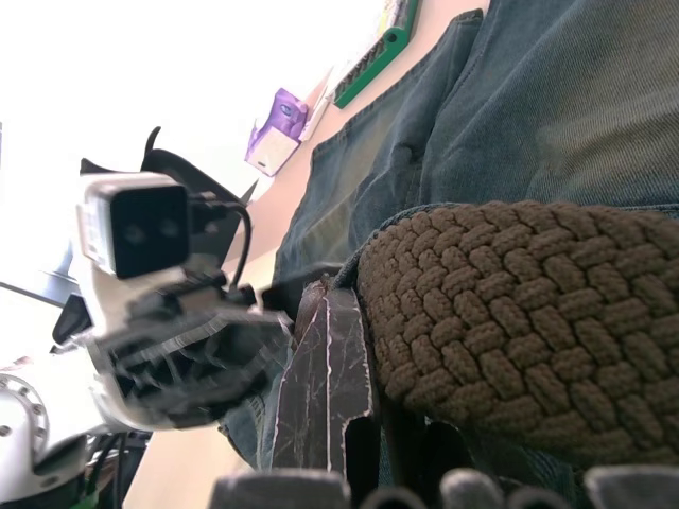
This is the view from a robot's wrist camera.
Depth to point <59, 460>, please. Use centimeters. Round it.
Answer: 23 centimeters
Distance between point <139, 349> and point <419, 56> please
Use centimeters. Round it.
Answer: 41 centimeters
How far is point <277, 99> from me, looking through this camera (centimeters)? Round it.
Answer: 70 centimeters
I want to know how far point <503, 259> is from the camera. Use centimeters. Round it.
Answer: 7 centimeters
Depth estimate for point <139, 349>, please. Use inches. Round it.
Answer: 7 inches
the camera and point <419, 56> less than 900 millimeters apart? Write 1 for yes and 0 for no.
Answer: 1
